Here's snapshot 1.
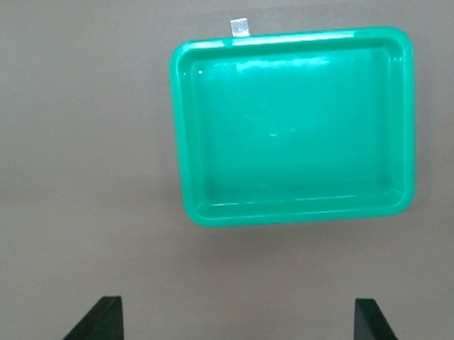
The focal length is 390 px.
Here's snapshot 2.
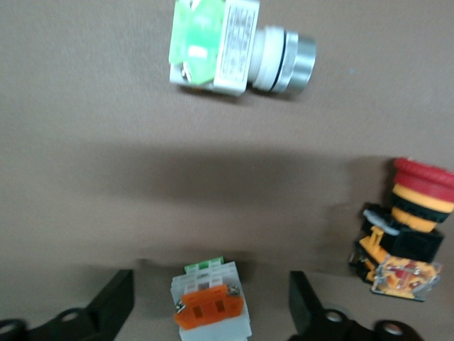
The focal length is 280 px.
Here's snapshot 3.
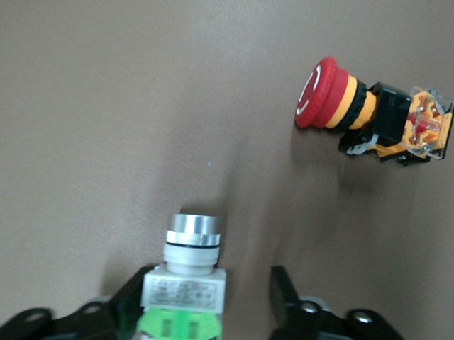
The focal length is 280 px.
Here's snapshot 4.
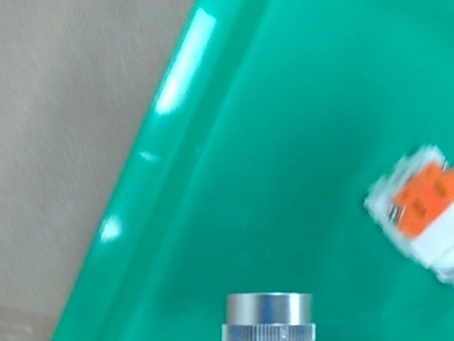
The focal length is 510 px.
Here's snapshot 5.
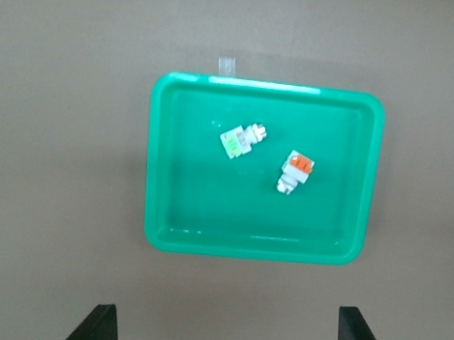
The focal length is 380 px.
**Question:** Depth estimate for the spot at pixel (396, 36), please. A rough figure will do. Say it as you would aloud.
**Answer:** five hundred twenty-eight millimetres

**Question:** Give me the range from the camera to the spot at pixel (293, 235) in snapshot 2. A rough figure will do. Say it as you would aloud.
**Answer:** one hundred sixty-seven millimetres

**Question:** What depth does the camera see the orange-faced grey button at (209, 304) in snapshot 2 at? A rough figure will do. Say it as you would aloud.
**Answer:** one hundred forty-three millimetres

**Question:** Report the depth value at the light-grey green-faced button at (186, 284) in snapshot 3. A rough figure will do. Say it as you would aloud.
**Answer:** one hundred twenty-seven millimetres

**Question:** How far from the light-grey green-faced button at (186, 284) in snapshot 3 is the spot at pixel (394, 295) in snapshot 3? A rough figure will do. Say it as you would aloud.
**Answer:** one hundred fifteen millimetres

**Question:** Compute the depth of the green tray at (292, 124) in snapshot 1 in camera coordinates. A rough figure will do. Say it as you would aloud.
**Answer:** five hundred sixty-three millimetres

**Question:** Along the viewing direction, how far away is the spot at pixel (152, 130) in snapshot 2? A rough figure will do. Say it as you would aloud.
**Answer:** one hundred forty-six millimetres

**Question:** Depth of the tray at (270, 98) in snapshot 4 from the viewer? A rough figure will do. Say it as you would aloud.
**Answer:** two hundred fifteen millimetres

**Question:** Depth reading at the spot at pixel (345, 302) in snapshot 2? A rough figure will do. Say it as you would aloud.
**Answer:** one hundred eighty-one millimetres

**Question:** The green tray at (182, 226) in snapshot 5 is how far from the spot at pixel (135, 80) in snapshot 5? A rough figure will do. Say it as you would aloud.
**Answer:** two hundred twenty-nine millimetres

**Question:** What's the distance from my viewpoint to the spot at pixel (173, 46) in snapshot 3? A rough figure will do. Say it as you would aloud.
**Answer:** one hundred seventy-two millimetres

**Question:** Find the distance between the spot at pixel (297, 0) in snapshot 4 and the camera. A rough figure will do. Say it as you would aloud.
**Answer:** two hundred thirteen millimetres

